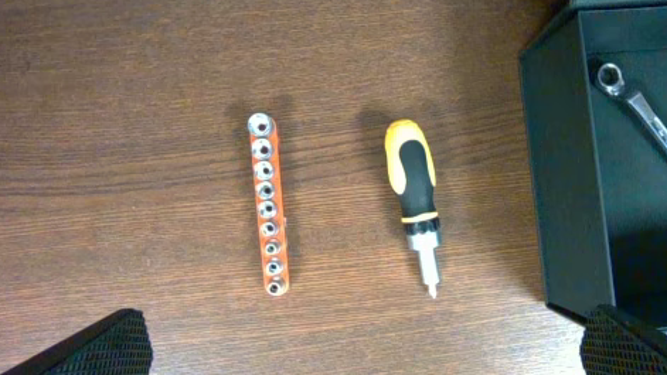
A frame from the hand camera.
Q1. If the picture were mirrored horizontally, on which side of the wrench seen at (612,84) would the screwdriver seen at (411,166) show up, left or right?
A1. Right.

Q2. Pushing the wrench seen at (612,84) over toward the screwdriver seen at (411,166): right or left, camera view?
A2. Left.

Q3. In image coordinates where y increases downward, which object has the smaller y value: the wrench seen at (612,84) or the screwdriver seen at (411,166)?
A3. The wrench.

